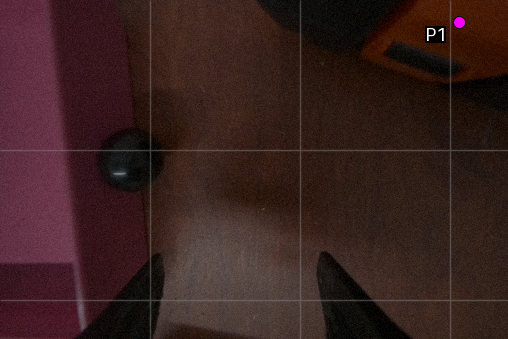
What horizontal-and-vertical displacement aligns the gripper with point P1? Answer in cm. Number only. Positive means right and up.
[5.5, 8.9]
